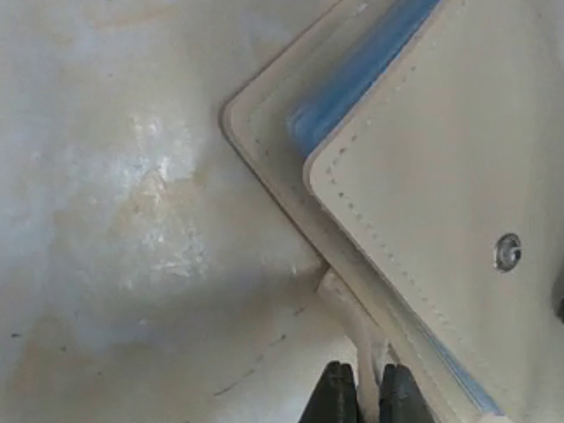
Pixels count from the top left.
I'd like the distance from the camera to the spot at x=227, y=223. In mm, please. Approximately 151 millimeters.
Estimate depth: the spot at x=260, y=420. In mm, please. The spot at x=260, y=420 sits about 158 millimeters away.
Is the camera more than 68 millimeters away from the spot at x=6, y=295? yes
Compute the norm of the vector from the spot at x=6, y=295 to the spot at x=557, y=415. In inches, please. Roughly 5.2 inches in a straight line.
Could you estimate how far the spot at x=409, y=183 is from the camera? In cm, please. About 14.5 centimeters from the camera.
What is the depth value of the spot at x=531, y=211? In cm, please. It's about 16.9 centimeters away.
